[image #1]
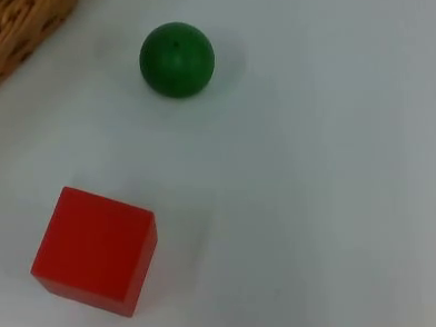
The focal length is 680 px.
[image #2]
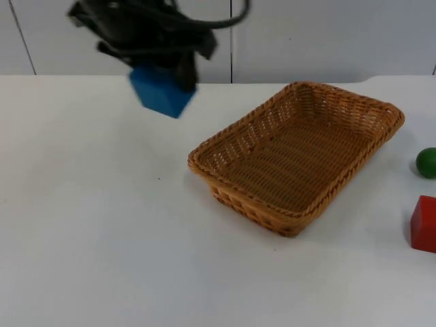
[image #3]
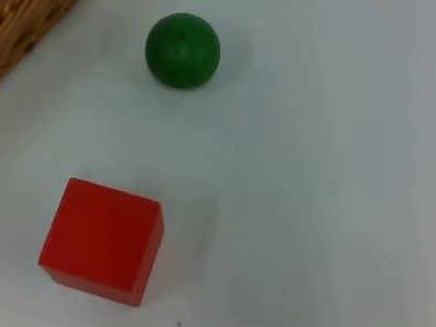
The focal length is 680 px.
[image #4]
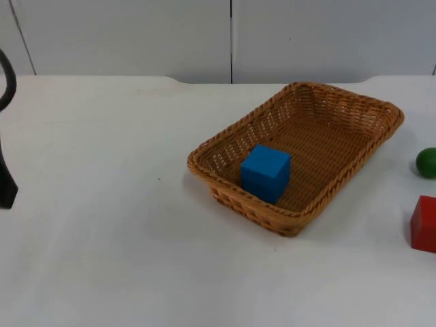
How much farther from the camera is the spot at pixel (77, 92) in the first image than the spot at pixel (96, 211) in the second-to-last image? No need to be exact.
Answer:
8 cm
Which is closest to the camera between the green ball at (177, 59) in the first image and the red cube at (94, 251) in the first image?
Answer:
the red cube
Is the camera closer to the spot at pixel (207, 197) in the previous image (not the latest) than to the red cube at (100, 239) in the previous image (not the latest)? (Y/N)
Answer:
N
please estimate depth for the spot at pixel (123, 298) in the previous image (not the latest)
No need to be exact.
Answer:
roughly 35 cm
